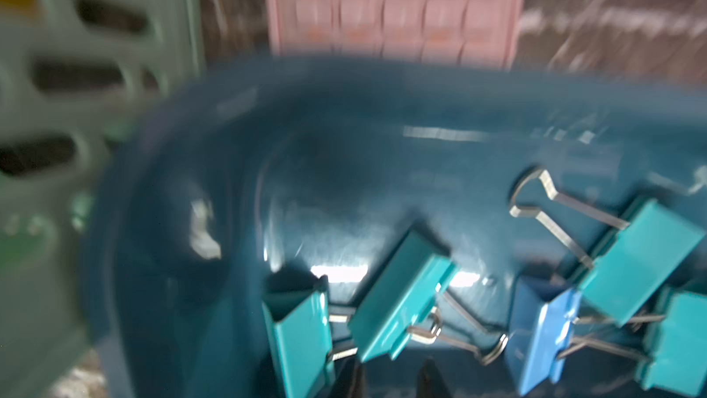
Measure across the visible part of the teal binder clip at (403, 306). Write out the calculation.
Actual span ≈ 2.8 cm
Endpoints: (372, 285), (423, 320)
Apparent span = √((423 − 372)² + (320 − 285)²) = 62 px
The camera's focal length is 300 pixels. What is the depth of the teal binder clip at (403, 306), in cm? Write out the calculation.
Depth = focal length × actual span / apparent span = 300 × 2.8 / 62 = 13.5 cm
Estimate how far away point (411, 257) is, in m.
0.127
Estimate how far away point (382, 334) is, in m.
0.129
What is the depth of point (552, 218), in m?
0.135
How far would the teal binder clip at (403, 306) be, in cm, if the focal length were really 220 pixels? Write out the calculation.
Depth = focal length × actual span / apparent span = 220 × 2.8 / 62 = 9.9 cm
